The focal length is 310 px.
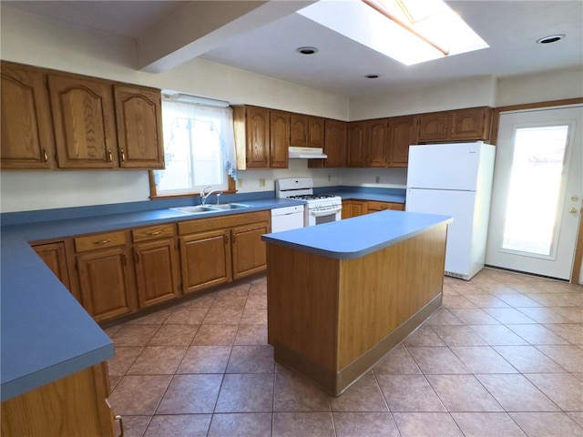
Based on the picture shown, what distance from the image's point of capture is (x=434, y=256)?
2.74 m

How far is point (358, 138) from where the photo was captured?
5008 mm

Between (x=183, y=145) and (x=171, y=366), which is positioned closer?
(x=171, y=366)

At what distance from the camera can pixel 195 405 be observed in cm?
181

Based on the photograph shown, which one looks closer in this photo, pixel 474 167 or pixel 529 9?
pixel 529 9

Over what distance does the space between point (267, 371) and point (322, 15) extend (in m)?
2.61

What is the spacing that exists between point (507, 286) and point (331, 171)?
3045 mm

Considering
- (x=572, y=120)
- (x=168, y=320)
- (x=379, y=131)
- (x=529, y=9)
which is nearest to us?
(x=529, y=9)

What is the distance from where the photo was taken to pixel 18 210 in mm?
2469

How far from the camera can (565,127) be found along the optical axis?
3.48 m

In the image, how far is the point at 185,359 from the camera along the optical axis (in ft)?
7.34

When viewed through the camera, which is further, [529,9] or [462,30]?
[462,30]

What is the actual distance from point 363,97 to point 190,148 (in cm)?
287

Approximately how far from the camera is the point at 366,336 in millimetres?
2057

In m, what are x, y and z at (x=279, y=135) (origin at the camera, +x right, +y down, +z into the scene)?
(-0.16, -1.10, 4.09)

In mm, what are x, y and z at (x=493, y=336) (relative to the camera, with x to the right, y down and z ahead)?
(1648, 964, 2529)

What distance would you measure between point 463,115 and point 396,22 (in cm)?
181

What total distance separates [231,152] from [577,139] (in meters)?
3.92

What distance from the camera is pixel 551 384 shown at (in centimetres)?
197

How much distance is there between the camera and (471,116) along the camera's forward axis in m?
3.85

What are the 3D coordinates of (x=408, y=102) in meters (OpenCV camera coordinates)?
(1.67, -1.65, 4.41)

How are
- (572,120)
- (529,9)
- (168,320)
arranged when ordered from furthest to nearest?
(572,120) → (168,320) → (529,9)

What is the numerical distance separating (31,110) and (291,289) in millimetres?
2299
